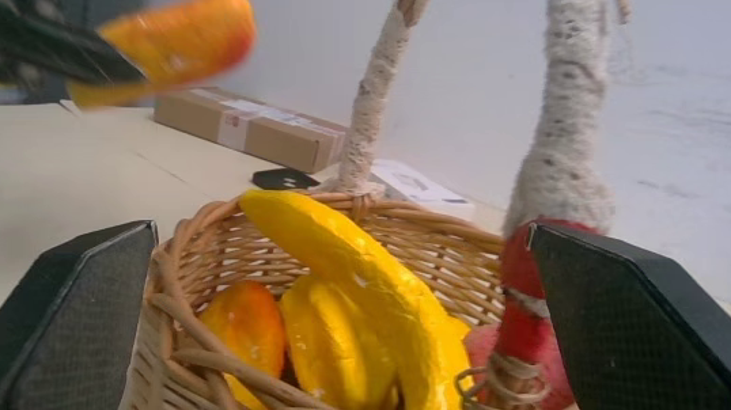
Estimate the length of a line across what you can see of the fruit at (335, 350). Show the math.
Physical span ≈ 4.2 cm
Edge pixels: (295, 371), (372, 332)
Apparent span = √((372 − 295)² + (371 − 332)²) = 86 px
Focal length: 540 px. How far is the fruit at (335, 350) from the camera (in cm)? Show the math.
Distance = focal length × physical span / apparent span = 540 × 4.2 / 86 = 26.4 cm
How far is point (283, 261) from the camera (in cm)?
31.2
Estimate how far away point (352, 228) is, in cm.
25.5
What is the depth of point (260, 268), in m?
0.30
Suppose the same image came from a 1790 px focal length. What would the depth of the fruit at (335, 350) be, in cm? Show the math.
Distance = focal length × physical span / apparent span = 1790 × 4.2 / 86 = 87.4 cm
